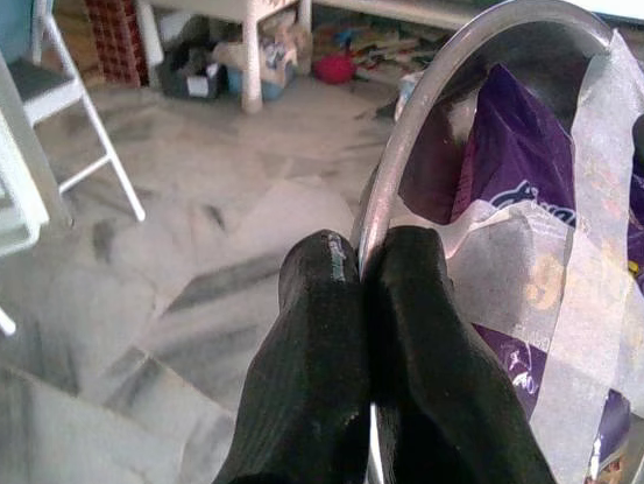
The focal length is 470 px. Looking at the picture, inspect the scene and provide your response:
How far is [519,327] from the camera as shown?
112mm

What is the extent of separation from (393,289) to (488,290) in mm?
49

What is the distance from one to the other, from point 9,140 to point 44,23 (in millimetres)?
400

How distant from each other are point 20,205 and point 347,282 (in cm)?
78.1

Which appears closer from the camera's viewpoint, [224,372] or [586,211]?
[586,211]

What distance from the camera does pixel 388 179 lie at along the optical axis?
0.300 feet

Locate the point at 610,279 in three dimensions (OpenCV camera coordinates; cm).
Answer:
(7.8, 1.0, 12.8)

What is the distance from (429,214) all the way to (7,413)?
1.002 meters

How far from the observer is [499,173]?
0.389 feet

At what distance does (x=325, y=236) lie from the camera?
0.289 feet

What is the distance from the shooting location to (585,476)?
0.124 meters

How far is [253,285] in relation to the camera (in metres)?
1.094

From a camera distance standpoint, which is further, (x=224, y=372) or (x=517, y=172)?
(x=224, y=372)

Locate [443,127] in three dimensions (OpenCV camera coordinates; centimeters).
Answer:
(3.3, -3.1, 12.9)

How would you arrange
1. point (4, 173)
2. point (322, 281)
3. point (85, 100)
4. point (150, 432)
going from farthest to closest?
point (85, 100), point (150, 432), point (4, 173), point (322, 281)

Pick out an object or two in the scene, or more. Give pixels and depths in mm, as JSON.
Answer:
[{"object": "glossy purple snack packet", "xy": [518, 168], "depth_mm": 120}, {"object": "round metal bowl", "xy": [509, 133], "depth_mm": 121}]

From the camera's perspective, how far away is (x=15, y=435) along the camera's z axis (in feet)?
2.751

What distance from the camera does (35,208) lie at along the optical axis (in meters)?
0.766
